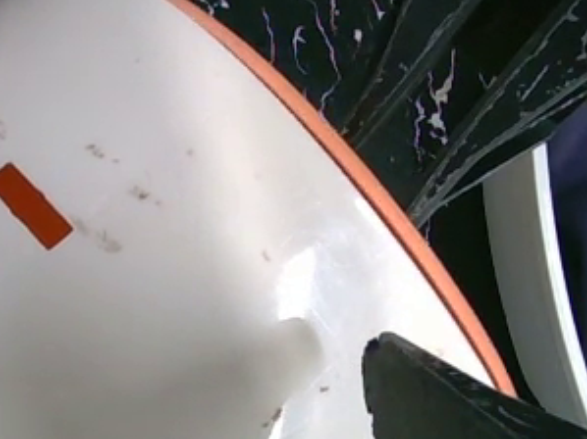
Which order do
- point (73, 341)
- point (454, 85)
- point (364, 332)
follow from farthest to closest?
point (454, 85), point (364, 332), point (73, 341)

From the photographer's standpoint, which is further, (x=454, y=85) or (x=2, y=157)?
(x=454, y=85)

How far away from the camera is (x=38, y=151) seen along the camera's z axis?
160 mm

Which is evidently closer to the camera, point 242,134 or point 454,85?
point 242,134

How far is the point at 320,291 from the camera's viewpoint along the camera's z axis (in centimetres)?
16.8

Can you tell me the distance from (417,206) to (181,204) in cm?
7.9

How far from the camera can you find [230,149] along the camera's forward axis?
166 mm

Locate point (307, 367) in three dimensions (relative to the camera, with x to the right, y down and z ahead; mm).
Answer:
(3, 32, 166)

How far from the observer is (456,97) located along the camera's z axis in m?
0.21

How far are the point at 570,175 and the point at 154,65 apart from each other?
1.039 feet

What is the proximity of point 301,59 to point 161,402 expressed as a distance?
328mm

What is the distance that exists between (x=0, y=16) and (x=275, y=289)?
3.89 inches

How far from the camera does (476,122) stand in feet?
0.68

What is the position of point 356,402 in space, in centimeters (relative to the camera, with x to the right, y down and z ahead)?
(1.3, 4.0, 17.1)

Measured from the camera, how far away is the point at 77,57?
0.17 meters

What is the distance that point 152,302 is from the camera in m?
0.15

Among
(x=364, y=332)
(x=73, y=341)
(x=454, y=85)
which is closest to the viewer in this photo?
(x=73, y=341)

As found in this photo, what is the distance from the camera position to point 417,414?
125 mm

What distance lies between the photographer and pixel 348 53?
1.530ft

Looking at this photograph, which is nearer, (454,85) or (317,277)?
(317,277)

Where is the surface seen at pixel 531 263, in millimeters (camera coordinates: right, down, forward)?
(124, 24, 431)

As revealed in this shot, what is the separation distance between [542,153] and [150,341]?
308mm
